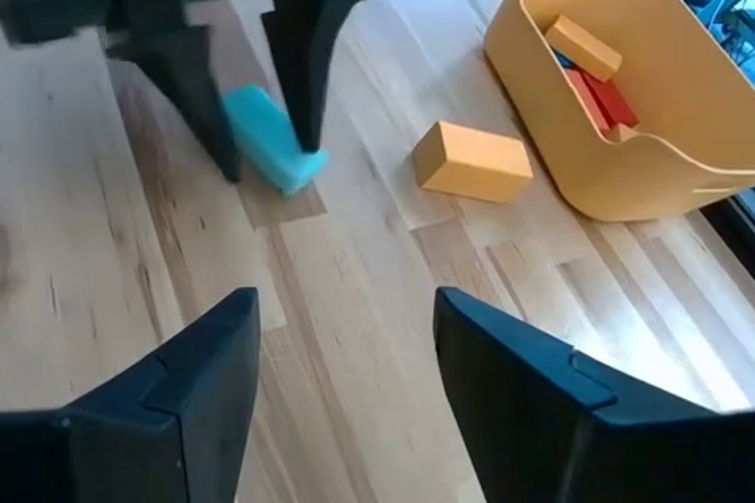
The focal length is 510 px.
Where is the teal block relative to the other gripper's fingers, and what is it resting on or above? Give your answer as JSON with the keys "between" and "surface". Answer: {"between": "the two black fingers of the other gripper", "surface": "wooden tabletop"}
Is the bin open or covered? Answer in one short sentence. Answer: The bin is open at the top.
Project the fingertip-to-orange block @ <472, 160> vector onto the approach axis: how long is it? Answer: ~18.3 centimetres
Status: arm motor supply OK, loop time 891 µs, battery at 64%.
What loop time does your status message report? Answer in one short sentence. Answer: The reported loop time is 891 µs.
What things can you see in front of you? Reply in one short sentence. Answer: I can see black gripper fingers, several coloured blocks and a yellow-orange bin on a wooden surface.
